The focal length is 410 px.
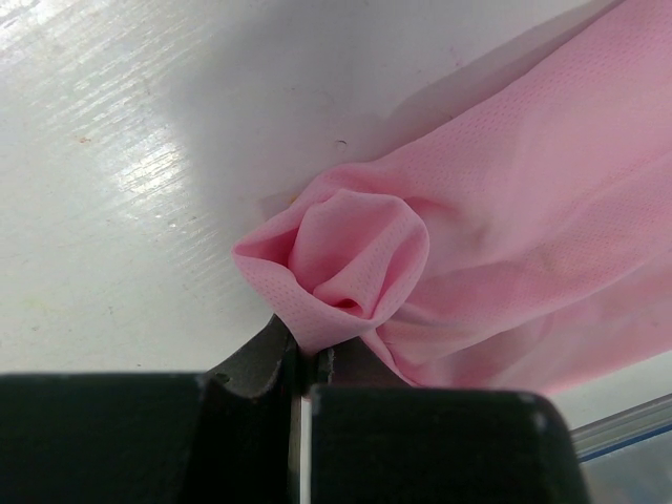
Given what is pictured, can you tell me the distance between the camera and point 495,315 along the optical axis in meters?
0.154

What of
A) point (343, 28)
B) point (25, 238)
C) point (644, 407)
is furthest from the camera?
point (644, 407)

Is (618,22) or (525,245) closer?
(618,22)

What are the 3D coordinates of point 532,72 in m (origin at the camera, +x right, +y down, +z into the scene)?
(0.052, -0.048, 0.107)

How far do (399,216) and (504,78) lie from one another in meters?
0.046

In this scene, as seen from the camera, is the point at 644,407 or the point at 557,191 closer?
the point at 557,191

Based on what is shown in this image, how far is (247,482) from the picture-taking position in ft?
0.174

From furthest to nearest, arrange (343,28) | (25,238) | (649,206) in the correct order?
(649,206), (25,238), (343,28)

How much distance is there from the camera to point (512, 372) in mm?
207

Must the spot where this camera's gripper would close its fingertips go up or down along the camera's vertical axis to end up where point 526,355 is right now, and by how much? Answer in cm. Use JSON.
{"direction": "down", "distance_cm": 3.2}

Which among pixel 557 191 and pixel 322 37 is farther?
pixel 557 191

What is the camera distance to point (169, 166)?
0.108 metres

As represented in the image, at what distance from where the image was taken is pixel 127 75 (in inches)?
3.59

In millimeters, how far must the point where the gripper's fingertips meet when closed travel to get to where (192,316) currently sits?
46

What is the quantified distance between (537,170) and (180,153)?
10.3 cm

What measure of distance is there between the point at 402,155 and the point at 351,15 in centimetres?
3.8

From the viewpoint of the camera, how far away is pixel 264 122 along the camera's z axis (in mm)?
105

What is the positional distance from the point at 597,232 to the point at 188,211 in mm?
137

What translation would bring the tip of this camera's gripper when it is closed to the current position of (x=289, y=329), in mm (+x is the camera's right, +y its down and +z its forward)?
(-6, 2, -43)

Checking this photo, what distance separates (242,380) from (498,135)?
9.2 centimetres

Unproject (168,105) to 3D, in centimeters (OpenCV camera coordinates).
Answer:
(-4.0, -3.6, 9.7)

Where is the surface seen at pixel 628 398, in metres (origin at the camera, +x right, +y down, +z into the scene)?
(0.215, 0.105, 0.297)

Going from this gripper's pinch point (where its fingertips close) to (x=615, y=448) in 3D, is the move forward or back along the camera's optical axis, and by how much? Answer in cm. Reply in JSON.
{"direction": "forward", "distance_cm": 21.3}

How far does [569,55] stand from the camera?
104mm

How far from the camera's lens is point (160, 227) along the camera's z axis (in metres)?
0.121

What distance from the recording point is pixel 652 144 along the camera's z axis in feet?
0.414
